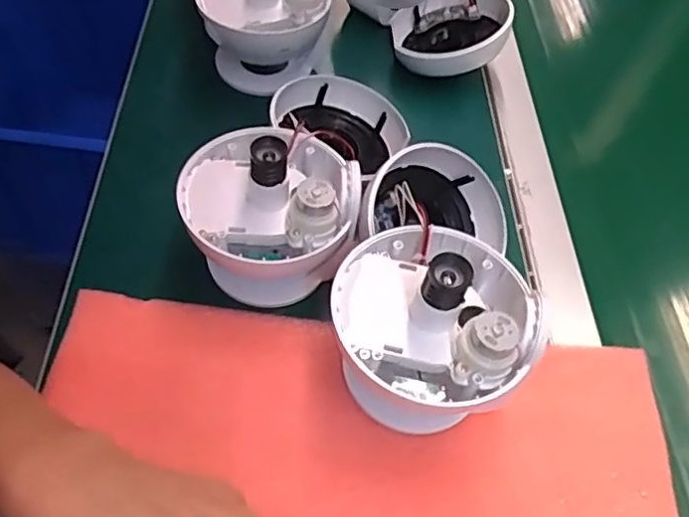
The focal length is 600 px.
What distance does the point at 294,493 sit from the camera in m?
0.35

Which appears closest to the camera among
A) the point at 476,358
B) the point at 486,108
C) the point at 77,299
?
the point at 476,358

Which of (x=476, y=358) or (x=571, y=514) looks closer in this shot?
(x=476, y=358)

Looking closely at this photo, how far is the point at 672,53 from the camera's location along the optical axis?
1.22 m

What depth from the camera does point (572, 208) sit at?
1.45m

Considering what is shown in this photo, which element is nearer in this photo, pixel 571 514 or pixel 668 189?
pixel 571 514

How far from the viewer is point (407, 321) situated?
354mm

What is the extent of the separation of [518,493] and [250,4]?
43.9 cm

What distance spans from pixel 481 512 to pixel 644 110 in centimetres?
119.9

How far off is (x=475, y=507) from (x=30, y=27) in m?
1.01

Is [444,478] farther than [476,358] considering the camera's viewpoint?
Yes

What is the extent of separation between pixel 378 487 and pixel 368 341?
0.09 m

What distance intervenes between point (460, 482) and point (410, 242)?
150 millimetres

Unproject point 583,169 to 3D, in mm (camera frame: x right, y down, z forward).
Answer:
(553, -207, 1427)

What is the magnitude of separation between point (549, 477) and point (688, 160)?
3.831 feet

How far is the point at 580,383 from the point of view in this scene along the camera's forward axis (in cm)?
41.5

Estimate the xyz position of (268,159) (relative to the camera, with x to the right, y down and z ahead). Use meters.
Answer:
(-0.047, -0.062, 0.374)

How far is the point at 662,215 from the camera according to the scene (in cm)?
141.1

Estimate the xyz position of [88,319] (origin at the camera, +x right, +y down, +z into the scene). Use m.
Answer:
(-0.174, 0.042, 0.400)

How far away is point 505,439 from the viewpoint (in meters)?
0.39

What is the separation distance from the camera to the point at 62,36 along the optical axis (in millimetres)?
980

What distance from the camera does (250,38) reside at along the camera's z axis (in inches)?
19.91

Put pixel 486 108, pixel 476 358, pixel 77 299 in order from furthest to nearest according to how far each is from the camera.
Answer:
pixel 486 108, pixel 77 299, pixel 476 358
